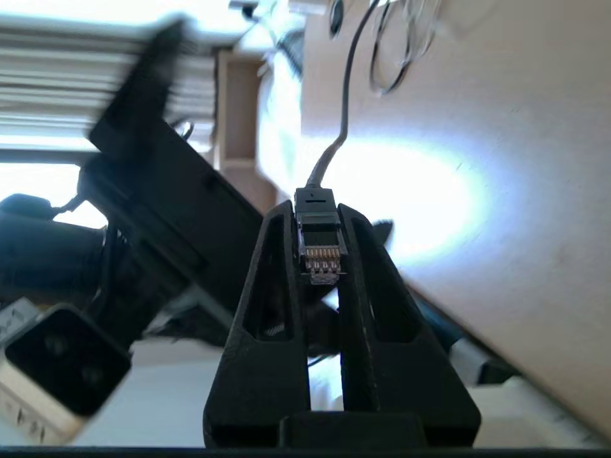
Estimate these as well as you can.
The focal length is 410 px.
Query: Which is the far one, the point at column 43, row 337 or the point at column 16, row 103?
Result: the point at column 16, row 103
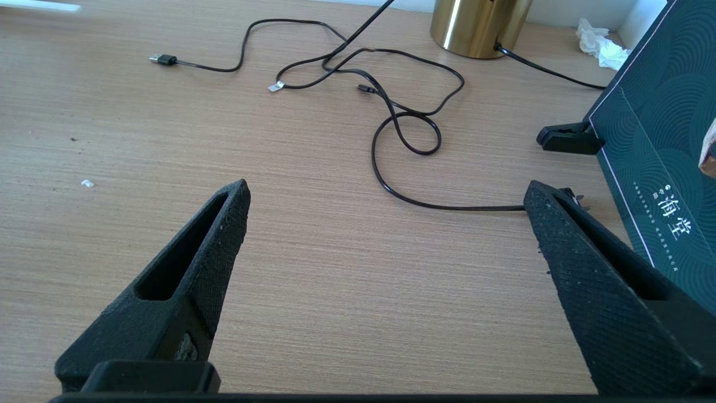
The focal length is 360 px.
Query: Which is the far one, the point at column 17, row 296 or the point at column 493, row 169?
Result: the point at column 493, row 169
